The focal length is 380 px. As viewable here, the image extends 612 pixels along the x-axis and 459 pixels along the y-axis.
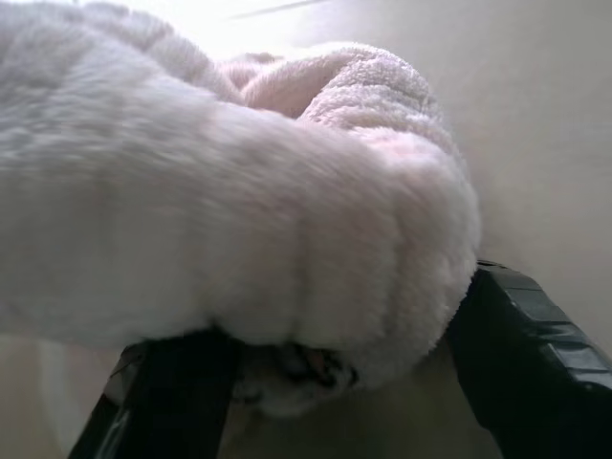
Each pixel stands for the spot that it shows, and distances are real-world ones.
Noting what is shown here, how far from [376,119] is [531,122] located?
0.07m

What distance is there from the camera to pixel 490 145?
0.12 meters

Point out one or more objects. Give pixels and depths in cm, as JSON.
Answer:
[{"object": "cloth", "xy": [287, 191], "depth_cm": 5.2}]

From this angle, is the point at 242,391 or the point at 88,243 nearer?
the point at 88,243

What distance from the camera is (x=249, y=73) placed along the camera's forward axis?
94 millimetres

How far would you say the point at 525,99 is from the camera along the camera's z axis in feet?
0.41

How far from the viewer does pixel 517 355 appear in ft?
0.21

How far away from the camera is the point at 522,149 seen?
0.11 metres

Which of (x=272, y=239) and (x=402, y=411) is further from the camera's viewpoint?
(x=402, y=411)

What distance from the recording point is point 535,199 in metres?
0.10

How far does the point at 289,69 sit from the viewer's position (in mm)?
89

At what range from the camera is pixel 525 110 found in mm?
121

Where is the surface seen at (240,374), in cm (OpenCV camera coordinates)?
(-1.2, 2.8, 7.4)

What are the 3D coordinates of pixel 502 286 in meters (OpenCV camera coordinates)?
(0.036, 0.010, 0.067)

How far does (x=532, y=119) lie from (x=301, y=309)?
107 millimetres

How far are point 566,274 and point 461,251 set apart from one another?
0.04m

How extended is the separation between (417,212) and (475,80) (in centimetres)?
10.4
